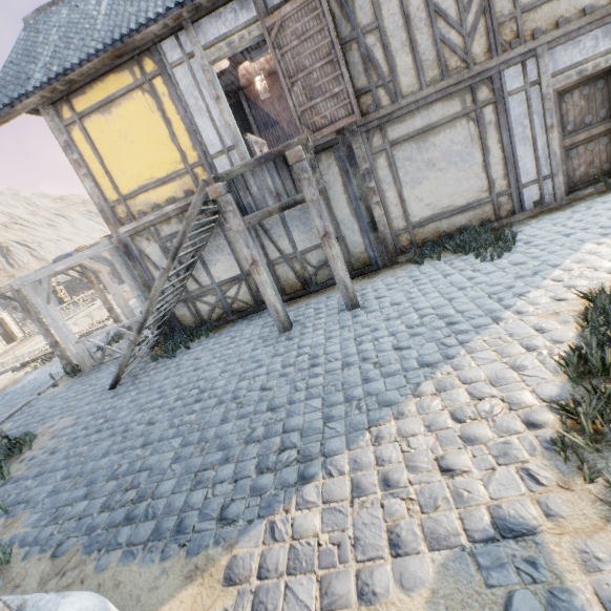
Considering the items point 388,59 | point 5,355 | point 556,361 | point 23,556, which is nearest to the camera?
point 556,361

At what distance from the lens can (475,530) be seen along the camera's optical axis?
7.12 ft

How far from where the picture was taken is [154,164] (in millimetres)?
7403

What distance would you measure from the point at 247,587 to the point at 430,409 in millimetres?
2128

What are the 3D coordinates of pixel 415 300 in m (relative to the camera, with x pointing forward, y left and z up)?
(5.63, -1.83, 0.07)

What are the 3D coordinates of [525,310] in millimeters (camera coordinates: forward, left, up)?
(4194, -2728, -64)

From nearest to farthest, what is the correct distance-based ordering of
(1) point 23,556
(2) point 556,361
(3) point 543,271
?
1. (2) point 556,361
2. (1) point 23,556
3. (3) point 543,271

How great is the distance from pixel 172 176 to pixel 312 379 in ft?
18.6

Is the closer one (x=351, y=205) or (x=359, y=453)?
(x=359, y=453)

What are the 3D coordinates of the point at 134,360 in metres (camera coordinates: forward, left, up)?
(7.94, 4.06, -1.32)

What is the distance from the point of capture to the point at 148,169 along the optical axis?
7.45 m

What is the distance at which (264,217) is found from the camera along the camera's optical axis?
5.80 m

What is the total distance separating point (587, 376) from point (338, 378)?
2.51 meters

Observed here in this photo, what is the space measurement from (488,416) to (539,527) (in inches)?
39.1

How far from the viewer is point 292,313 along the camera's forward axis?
7.42m

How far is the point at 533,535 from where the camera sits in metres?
2.02

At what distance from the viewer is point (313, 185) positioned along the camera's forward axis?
5538 millimetres

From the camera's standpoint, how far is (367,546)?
2327 millimetres

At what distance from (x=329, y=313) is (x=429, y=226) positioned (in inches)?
123

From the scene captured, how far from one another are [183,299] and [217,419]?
464cm

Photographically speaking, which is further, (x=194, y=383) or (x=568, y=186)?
(x=568, y=186)

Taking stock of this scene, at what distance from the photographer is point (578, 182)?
277 inches

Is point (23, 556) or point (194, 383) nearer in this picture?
point (23, 556)
